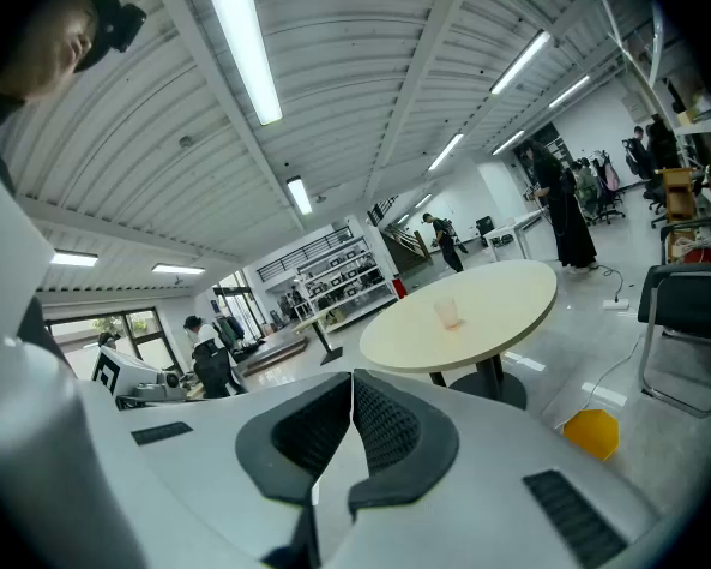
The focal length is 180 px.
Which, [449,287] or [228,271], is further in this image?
[228,271]

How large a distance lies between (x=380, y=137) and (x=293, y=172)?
1.60 metres

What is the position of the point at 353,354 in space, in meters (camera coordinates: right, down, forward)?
(-0.037, 1.113, 2.766)

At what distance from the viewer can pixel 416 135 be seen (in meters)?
2.78

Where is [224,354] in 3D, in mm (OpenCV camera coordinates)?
(-1541, 843, 1792)

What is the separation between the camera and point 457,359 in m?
0.45

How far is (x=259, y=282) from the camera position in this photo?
4.96 metres

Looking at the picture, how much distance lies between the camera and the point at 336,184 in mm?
3471

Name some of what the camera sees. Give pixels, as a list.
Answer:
- bin (592, 433)

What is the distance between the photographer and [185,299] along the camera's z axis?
12.449 ft

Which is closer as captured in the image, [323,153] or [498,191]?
[323,153]

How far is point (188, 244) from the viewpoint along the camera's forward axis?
2.58m

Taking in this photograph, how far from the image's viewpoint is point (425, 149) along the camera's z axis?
11.195 feet

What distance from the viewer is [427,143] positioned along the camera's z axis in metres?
3.19

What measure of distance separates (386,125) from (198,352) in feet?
12.99

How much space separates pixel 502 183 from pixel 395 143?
3867mm

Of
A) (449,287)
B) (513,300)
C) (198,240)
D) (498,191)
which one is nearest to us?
(513,300)

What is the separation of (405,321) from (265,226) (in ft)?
12.61
